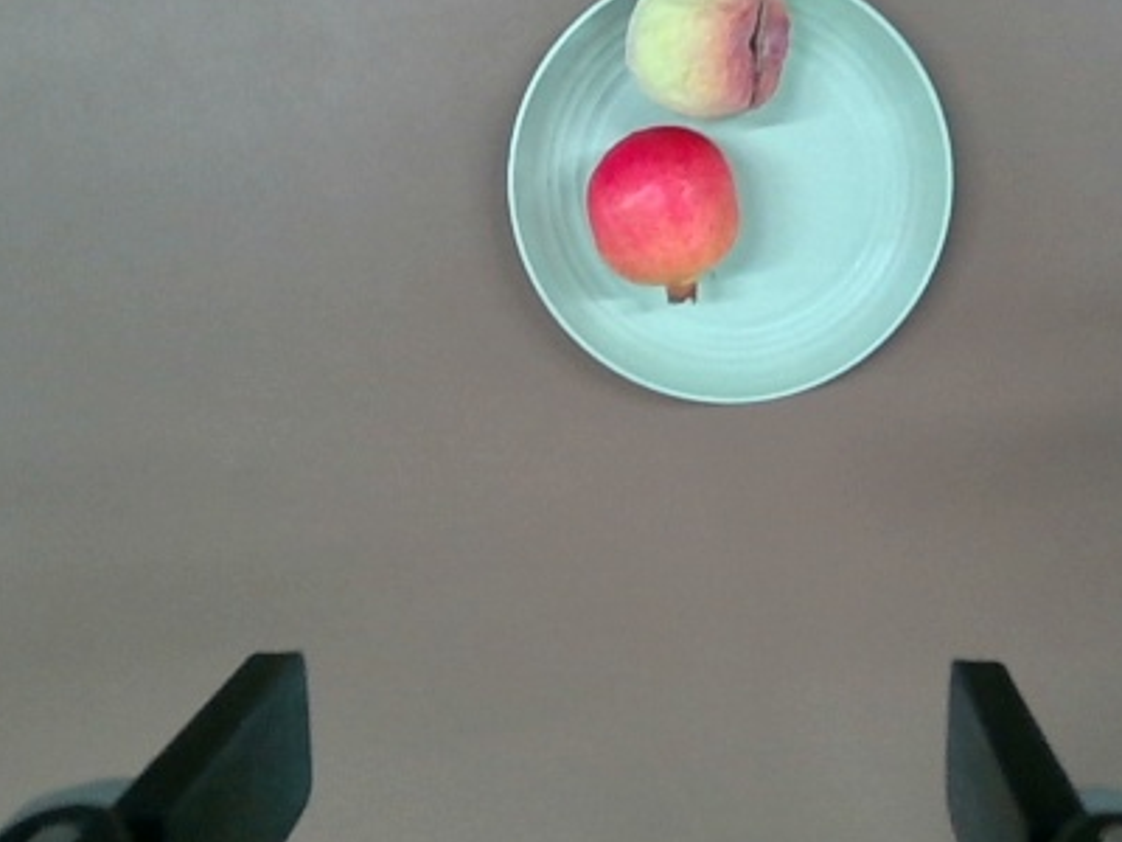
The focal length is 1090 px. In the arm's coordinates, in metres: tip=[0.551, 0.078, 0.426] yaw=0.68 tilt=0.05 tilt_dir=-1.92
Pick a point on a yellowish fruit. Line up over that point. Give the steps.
Yellowish fruit: pixel (711, 40)
Going straight down, the gripper lands at: (713, 289)
Error right in the image: about 0.002 m
Error up in the image: about 0.125 m
Image right, in the arm's axes = (cos(yaw), sin(yaw)) = (cos(0.68), sin(0.68)) = (0.778, 0.629)
Image up, in the arm's axes = (-sin(yaw), cos(yaw)) = (-0.629, 0.778)
Move = error right * image right + error up * image up = 0.002 * (0.778, 0.629) + 0.125 * (-0.629, 0.778) = (-0.077, 0.099) m
Goal = tip + move = (0.551, 0.078) + (-0.077, 0.099) = (0.474, 0.177) m
Distance to move = sqrt((-0.077)^2 + 0.099^2) = 0.125 m
Already lined up (within 0.02 m)? 0.125 >= 0.02, so no
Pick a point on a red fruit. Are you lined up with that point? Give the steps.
Red fruit: pixel (663, 209)
Going straight down, the gripper lands at: (713, 289)
Error right in the image: about -0.021 m
Error up in the image: about 0.049 m
Image right, in the arm's axes = (cos(yaw), sin(yaw)) = (cos(0.68), sin(0.68)) = (0.778, 0.629)
Image up, in the arm's axes = (-sin(yaw), cos(yaw)) = (-0.629, 0.778)
Move = error right * image right + error up * image up = -0.021 * (0.778, 0.629) + 0.049 * (-0.629, 0.778) = (-0.047, 0.025) m
Goal = tip + move = (0.551, 0.078) + (-0.047, 0.025) = (0.504, 0.103) m
Distance to move = sqrt((-0.047)^2 + 0.025^2) = 0.053 m
Lined up (within 0.02 m)? 0.053 >= 0.02, so no
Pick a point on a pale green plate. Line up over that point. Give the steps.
Pale green plate: pixel (859, 172)
Going straight down, the gripper lands at: (713, 289)
Error right in the image: about 0.077 m
Error up in the image: about 0.063 m
Image right, in the arm's axes = (cos(yaw), sin(yaw)) = (cos(0.68), sin(0.68)) = (0.778, 0.629)
Image up, in the arm's axes = (-sin(yaw), cos(yaw)) = (-0.629, 0.778)
Move = error right * image right + error up * image up = 0.077 * (0.778, 0.629) + 0.063 * (-0.629, 0.778) = (0.020, 0.097) m
Goal = tip + move = (0.551, 0.078) + (0.020, 0.097) = (0.571, 0.175) m
Distance to move = sqrt(0.020^2 + 0.097^2) = 0.099 m
Already lined up (within 0.02 m)? 0.099 >= 0.02, so no
